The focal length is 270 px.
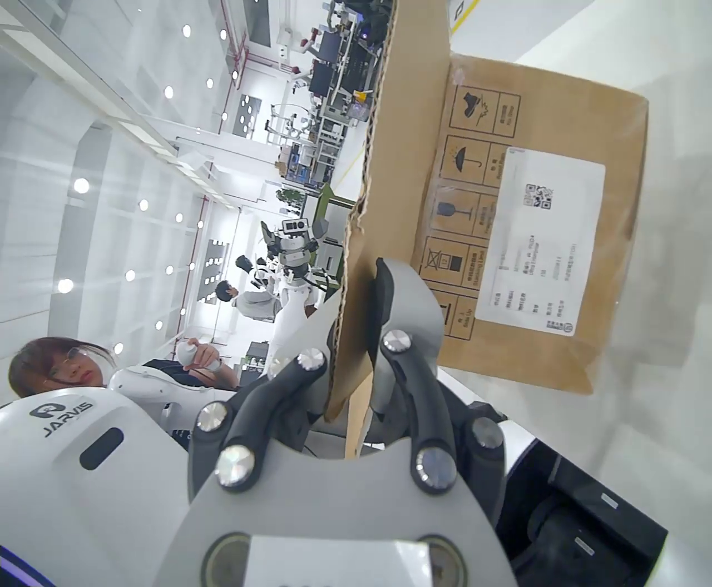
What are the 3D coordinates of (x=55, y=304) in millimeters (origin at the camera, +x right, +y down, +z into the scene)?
(-4365, 226, 3861)

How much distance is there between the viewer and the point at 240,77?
6.422 meters

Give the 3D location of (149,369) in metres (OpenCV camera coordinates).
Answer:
(-0.408, 0.171, 0.557)

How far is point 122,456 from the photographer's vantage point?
1.042ft

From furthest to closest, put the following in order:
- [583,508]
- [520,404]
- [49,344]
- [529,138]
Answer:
[49,344]
[583,508]
[520,404]
[529,138]

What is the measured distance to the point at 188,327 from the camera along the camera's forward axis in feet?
22.612

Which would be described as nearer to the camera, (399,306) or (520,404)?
(399,306)

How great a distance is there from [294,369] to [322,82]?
5660 mm

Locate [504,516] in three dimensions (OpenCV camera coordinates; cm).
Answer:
(38.8, 53.9, 59.1)

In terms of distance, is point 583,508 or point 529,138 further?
point 583,508

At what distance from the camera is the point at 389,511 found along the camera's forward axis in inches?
2.04

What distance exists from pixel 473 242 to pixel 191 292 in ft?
25.718

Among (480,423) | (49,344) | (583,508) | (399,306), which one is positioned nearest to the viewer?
(480,423)

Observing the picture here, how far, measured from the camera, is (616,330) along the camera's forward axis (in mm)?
252

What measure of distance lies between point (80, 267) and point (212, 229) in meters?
3.236

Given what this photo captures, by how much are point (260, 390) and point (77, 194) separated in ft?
18.811

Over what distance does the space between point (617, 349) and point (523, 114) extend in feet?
0.817

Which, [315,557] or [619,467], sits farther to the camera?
[619,467]

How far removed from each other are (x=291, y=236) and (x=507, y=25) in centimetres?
201.3

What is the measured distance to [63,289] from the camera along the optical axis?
3.957m

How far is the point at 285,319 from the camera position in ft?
2.224

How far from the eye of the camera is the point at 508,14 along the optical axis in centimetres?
142.5

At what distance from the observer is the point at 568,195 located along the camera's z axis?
0.602ft
